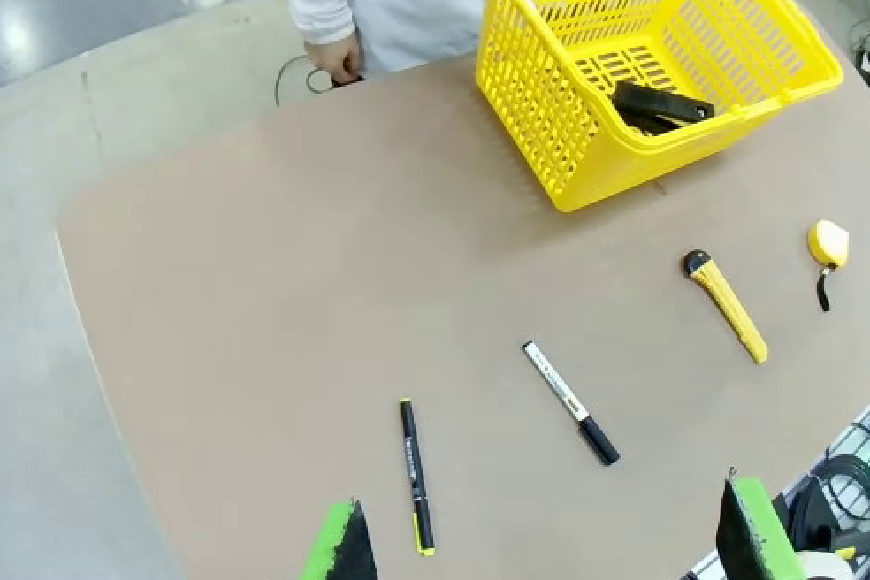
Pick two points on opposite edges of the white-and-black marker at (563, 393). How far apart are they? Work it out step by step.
Real span ≈ 13.8 cm
Edge pixels: (526, 343), (614, 463)
Apparent span = sqrt((614 - 526)^2 + (463 - 343)^2) = 149 px
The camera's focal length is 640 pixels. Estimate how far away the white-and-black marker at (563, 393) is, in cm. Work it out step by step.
Distance = focal length * real span / apparent span = 640 * 13.8 / 149 = 59.3 cm
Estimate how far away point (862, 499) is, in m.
0.828
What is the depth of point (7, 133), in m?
1.331
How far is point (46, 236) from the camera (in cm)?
128.9
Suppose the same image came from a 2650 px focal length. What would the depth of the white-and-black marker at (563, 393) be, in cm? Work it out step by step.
Distance = focal length * real span / apparent span = 2650 * 13.8 / 149 = 245.4 cm
